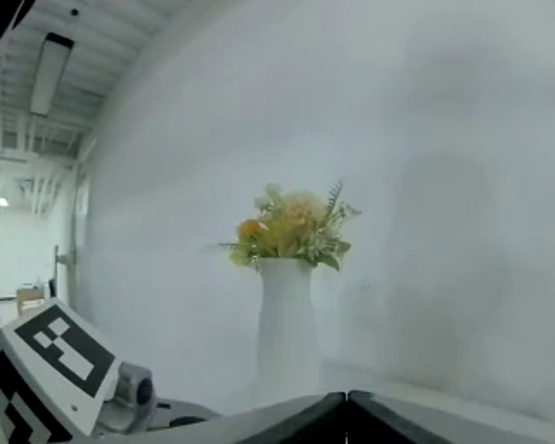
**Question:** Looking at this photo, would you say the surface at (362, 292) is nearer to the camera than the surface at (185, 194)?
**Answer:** Yep.

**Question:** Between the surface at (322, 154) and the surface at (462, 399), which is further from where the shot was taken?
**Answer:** The surface at (322, 154).

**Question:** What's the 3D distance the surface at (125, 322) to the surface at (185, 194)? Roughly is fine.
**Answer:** 974 mm.

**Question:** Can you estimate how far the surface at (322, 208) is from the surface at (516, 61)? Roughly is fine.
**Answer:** 489 mm.

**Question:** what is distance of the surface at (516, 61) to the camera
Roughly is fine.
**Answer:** 331 mm.

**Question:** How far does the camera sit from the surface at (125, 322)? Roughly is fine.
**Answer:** 1451 mm.

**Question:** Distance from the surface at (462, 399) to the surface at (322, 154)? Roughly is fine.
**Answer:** 605 mm.

